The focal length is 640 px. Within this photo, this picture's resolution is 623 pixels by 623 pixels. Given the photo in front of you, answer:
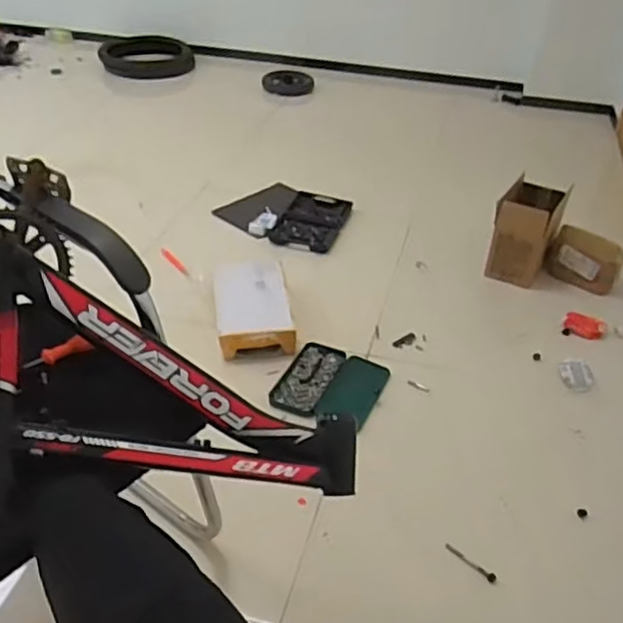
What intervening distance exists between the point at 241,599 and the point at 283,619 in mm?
95

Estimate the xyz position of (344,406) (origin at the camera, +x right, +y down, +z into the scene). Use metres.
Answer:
(0.079, 0.227, 1.499)

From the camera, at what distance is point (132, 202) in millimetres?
2383

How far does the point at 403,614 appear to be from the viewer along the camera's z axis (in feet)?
3.674

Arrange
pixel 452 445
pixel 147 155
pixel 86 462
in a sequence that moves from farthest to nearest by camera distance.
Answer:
pixel 147 155 > pixel 452 445 > pixel 86 462

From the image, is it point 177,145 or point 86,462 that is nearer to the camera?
point 86,462

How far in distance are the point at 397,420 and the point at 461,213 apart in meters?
1.054

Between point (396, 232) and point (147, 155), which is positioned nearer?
point (396, 232)

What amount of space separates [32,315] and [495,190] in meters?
1.904

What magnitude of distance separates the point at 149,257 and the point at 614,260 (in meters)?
1.378

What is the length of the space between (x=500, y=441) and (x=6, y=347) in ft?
3.632

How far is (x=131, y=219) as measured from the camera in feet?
7.442

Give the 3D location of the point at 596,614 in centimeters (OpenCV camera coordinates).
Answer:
(53.8, 56.9, 112.4)

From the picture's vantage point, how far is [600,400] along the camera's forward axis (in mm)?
1539

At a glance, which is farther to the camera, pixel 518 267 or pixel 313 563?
pixel 518 267

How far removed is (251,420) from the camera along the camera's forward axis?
34.55 inches

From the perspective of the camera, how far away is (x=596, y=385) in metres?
1.572

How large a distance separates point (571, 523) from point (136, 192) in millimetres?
1957

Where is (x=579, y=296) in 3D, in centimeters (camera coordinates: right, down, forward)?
(78.5, -4.0, 185.5)

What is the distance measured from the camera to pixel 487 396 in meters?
1.585

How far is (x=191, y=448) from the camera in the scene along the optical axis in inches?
33.29

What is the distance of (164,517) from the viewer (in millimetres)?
1240

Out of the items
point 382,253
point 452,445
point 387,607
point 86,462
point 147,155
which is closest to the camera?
point 86,462
